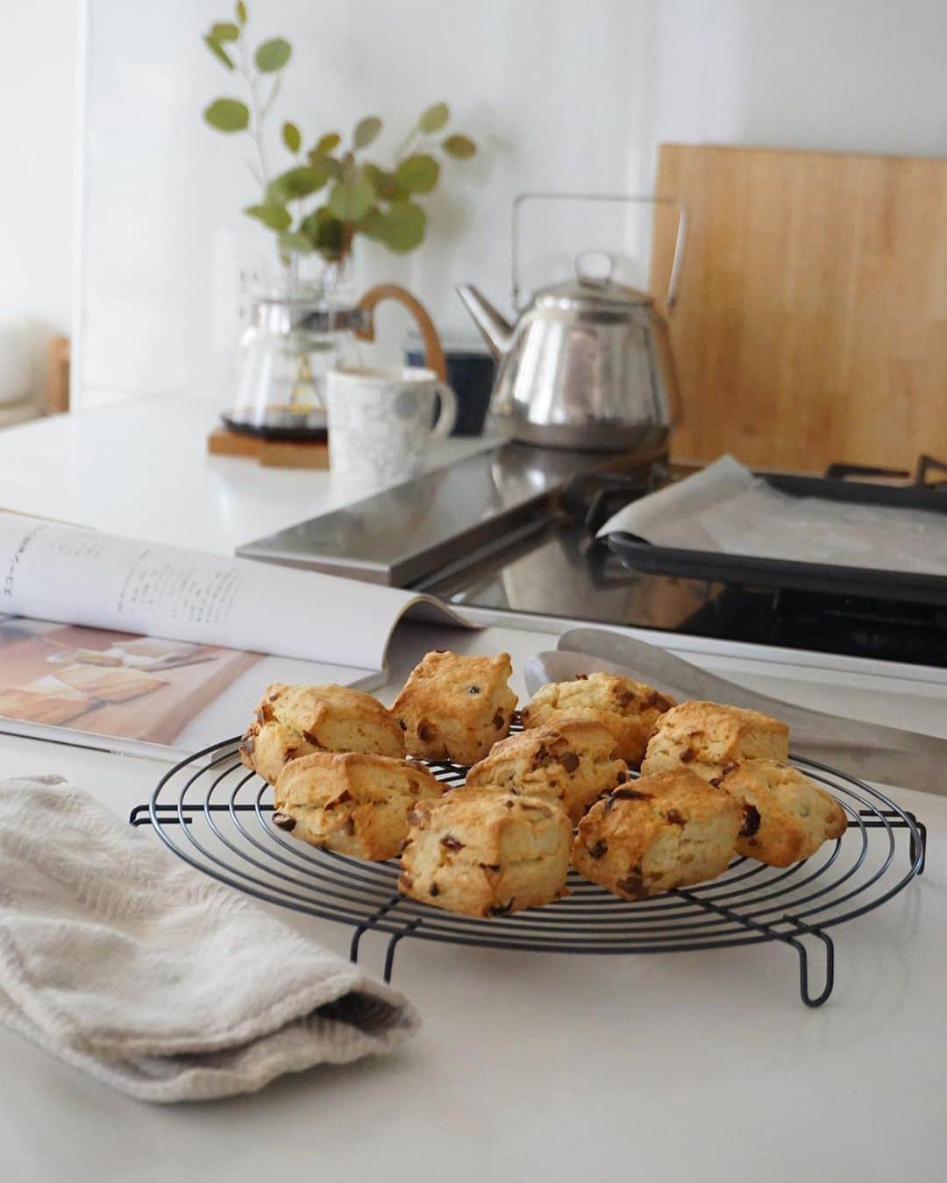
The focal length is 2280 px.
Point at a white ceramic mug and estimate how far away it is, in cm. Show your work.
Pixel: (385, 421)
Opposite edges: (329, 456), (444, 385)
Span in pixels = sqrt((444 - 329)^2 + (456 - 385)^2) = 135 px
Actual span ≈ 11.4 cm
Depth = focal length * actual span / span in pixels = 2280 * 11.4 / 135 = 192.5 cm
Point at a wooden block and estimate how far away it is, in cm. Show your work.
Pixel: (267, 449)
Opposite edges: (207, 440), (328, 459)
Span in pixels = sqrt((328 - 207)^2 + (459 - 440)^2) = 122 px
Actual span ≈ 10.8 cm
Depth = focal length * actual span / span in pixels = 2280 * 10.8 / 122 = 201.8 cm
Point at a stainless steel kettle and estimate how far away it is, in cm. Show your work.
Pixel: (582, 357)
Opposite edges: (575, 447), (594, 199)
Span in pixels = sqrt((594 - 575)^2 + (447 - 199)^2) = 249 px
Actual span ≈ 22.0 cm
Depth = focal length * actual span / span in pixels = 2280 * 22.0 / 249 = 201.4 cm
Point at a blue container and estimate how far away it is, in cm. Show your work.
Pixel: (462, 376)
Opposite edges: (442, 336), (482, 432)
Span in pixels = sqrt((482 - 442)^2 + (432 - 336)^2) = 104 px
Actual span ≈ 10.1 cm
Depth = focal length * actual span / span in pixels = 2280 * 10.1 / 104 = 221.4 cm
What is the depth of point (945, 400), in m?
2.123
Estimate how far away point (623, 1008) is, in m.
1.174
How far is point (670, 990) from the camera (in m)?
1.186
